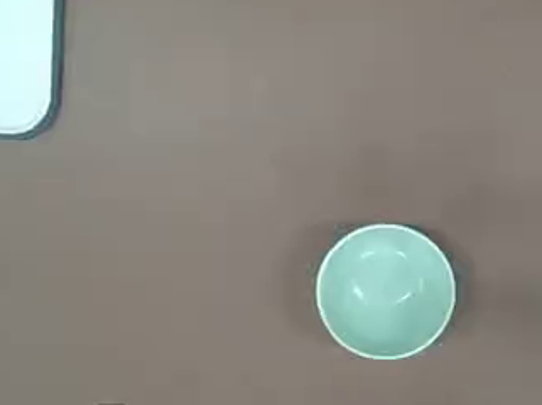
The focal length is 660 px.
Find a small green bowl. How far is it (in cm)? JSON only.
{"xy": [387, 289], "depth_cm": 61.6}
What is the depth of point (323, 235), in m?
0.623
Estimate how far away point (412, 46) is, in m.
0.603
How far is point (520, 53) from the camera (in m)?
0.602
